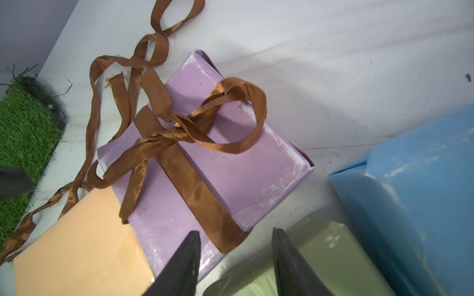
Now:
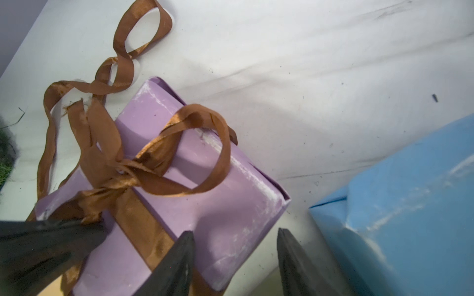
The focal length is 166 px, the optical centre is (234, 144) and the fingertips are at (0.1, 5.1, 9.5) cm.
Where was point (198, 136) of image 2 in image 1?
[237, 105]
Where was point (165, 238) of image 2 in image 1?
[203, 186]
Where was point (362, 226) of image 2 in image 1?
[381, 173]
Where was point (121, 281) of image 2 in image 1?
[164, 215]
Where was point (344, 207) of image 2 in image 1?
[364, 167]
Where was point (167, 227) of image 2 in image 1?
[205, 177]
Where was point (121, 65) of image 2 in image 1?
[158, 41]
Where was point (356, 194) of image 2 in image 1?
[376, 154]
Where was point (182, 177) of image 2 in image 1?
[221, 138]
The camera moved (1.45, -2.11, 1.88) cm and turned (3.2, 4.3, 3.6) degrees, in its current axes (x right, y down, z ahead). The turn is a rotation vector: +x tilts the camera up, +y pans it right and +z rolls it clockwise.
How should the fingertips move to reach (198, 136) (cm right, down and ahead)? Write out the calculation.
Match in image 1: (237, 105)
Lens distortion: small, but non-square pixels can throw off triangulation
Estimated depth ≈ 10.9 cm
Right of the camera = (x − centre x) × depth ÷ focal length = (198 − 234) × 10.9 ÷ 166 = -2.4 cm
Down from the camera = (y − centre y) × depth ÷ focal length = (136 − 144) × 10.9 ÷ 166 = -0.5 cm
From the fingertips = (right, down, depth) − fingertips = (-2.4, -0.5, 10.9) − (0.1, 5.1, 9.5) = (-2.5, -5.6, 1.4) cm
Between the fingers? no
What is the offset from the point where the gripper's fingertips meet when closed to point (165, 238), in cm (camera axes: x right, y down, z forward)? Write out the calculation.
Match in image 1: (203, 186)
Lens distortion: small, but non-square pixels can throw off triangulation
Estimated depth ≈ 9.9 cm
Right of the camera ≈ -4.1 cm
Down from the camera ≈ 5.2 cm
From the fingertips = (right, down, depth) − fingertips = (-4.1, 5.2, 9.9) − (0.1, 5.1, 9.5) = (-4.2, 0.1, 0.4) cm
Between the fingers? maybe
